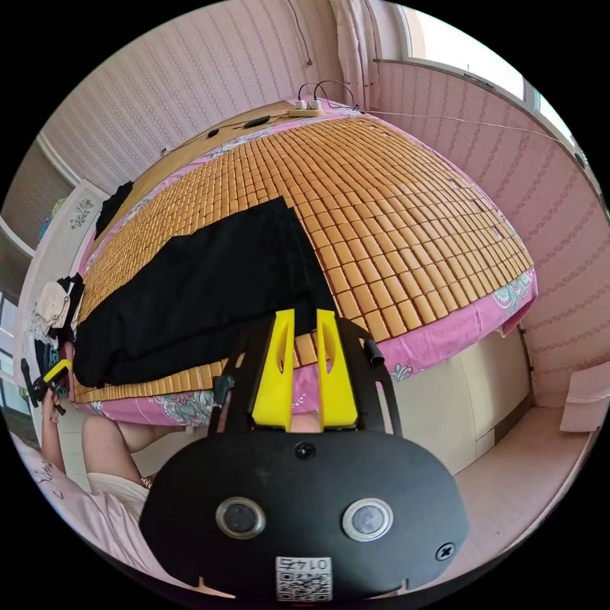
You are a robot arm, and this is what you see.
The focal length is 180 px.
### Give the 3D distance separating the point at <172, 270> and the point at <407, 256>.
about 366 mm

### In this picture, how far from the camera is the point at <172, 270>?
about 257 mm

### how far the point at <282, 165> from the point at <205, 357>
about 391 mm

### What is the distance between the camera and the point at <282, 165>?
about 304 mm

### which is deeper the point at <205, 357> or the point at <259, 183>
the point at <259, 183>

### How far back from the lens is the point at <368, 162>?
about 268 mm

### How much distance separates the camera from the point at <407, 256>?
about 193 mm

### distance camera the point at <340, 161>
about 278 mm

